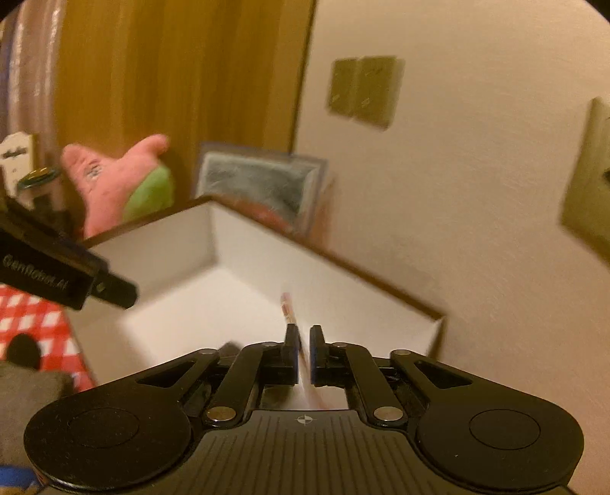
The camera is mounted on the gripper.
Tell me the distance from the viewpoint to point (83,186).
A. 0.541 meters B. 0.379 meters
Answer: B
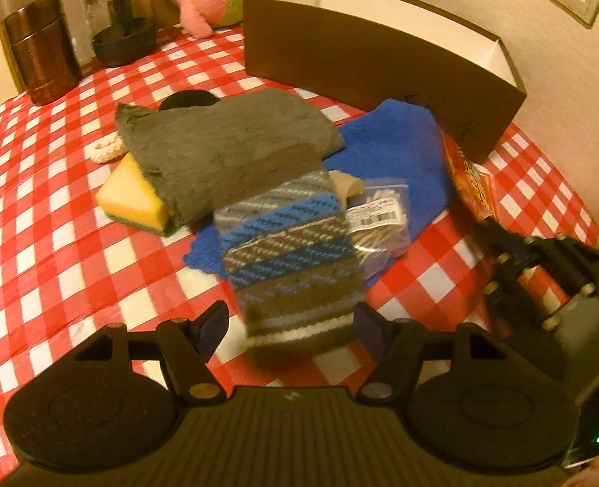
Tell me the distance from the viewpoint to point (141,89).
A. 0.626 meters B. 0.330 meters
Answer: B
